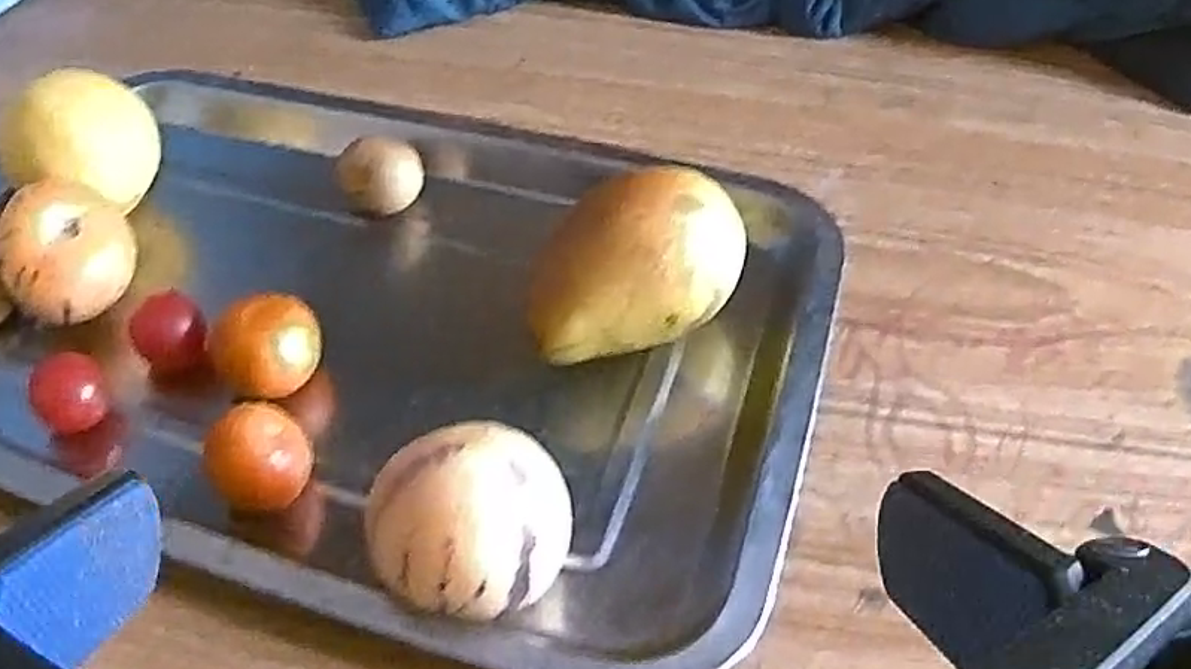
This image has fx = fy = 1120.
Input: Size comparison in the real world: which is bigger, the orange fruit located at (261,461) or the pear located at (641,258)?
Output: The pear.
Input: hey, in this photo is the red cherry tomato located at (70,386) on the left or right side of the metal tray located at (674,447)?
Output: Left.
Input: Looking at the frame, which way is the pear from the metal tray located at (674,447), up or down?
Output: Up.
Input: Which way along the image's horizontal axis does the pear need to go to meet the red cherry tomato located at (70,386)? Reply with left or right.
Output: Left.
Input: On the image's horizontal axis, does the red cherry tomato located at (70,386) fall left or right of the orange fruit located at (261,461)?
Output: Left.
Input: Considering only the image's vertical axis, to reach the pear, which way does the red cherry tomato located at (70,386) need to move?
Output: Up.
